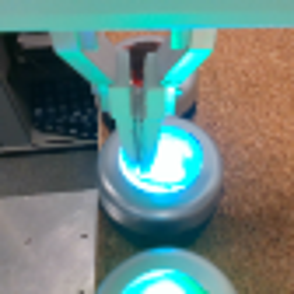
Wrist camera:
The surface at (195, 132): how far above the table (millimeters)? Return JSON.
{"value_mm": 37}
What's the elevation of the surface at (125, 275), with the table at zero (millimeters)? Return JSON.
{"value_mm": 34}
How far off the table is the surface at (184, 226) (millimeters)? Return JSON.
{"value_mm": 21}
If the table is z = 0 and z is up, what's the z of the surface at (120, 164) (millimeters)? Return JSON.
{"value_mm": 40}
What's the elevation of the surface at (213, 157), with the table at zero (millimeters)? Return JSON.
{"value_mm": 36}
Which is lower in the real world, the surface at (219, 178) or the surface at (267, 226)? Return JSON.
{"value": "surface at (267, 226)"}
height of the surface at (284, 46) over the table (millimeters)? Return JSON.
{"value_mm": 0}
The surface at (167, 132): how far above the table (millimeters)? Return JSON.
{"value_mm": 41}
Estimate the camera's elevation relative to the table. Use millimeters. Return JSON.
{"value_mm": 193}
